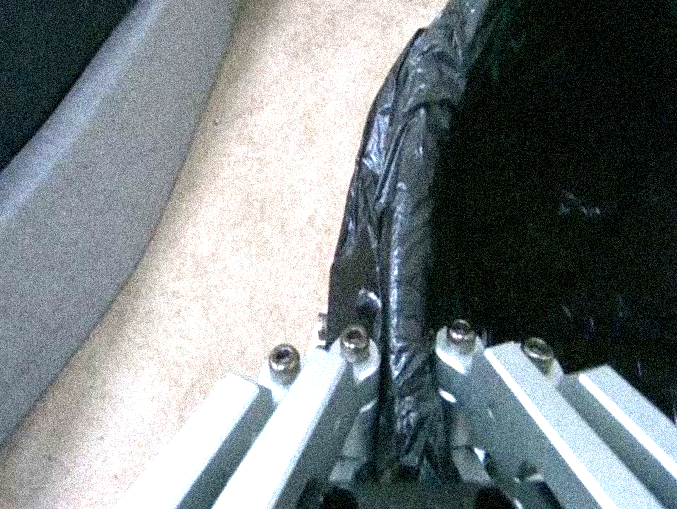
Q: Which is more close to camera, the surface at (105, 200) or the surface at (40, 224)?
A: The surface at (40, 224)
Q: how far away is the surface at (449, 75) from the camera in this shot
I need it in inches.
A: 5.4 inches
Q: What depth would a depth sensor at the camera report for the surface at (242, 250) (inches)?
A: 19.7 inches
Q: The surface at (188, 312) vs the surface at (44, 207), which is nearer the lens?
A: The surface at (44, 207)
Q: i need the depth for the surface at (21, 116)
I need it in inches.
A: 14.6 inches
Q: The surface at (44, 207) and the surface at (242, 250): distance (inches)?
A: 8.9 inches
